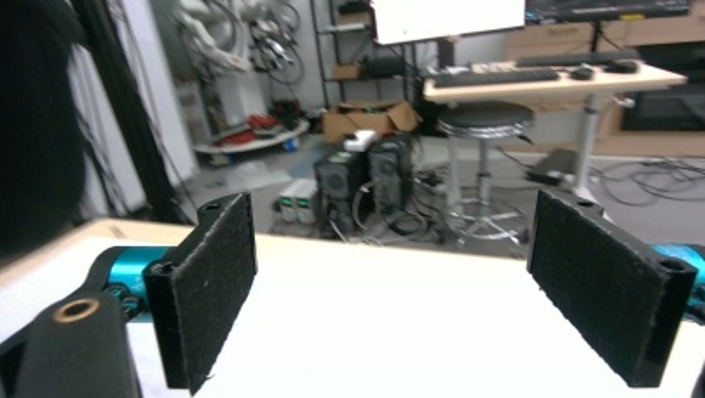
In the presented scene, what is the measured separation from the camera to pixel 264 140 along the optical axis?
113.63 inches

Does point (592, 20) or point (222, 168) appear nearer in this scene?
point (592, 20)

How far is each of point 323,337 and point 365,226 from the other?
1433 mm

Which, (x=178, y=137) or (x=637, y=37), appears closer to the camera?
(x=637, y=37)

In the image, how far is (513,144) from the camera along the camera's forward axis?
2.392 metres

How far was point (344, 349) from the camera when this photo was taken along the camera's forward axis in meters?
0.368

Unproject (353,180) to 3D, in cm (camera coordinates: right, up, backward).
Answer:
(0.4, 8.2, -169.6)

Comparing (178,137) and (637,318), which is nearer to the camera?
(637,318)

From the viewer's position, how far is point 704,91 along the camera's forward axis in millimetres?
1915

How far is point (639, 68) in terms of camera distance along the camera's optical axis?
127.6 centimetres

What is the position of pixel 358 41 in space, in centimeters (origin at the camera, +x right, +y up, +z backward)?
(5.1, 131.4, -314.9)

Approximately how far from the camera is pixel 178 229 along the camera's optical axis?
0.658m

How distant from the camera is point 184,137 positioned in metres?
2.585

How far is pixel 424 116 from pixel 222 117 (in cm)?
162.4

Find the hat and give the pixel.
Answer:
(18, 121)

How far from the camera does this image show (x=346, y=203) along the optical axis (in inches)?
67.27

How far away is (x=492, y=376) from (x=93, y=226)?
2.459ft

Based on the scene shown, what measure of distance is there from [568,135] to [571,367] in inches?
70.86
